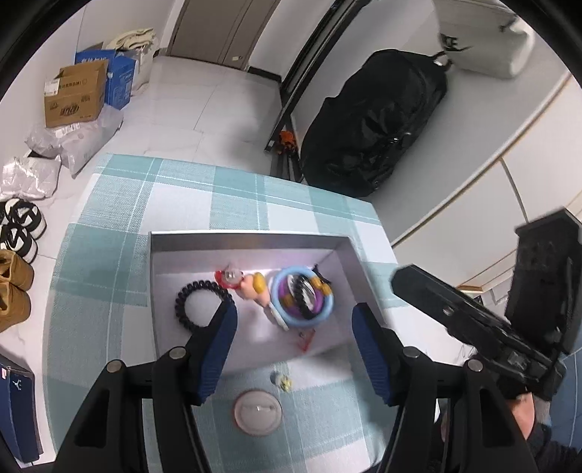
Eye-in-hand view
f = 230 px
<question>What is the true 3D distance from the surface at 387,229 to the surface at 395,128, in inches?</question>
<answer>10</answer>
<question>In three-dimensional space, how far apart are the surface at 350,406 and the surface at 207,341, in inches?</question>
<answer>7</answer>
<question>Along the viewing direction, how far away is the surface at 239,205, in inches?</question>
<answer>11</answer>
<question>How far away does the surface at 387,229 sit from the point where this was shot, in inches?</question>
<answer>21</answer>
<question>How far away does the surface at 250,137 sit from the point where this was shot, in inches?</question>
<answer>46</answer>
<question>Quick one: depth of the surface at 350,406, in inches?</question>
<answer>7</answer>
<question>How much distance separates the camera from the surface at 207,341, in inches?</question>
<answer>3</answer>
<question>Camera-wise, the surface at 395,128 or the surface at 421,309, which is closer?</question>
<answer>surface at 421,309</answer>
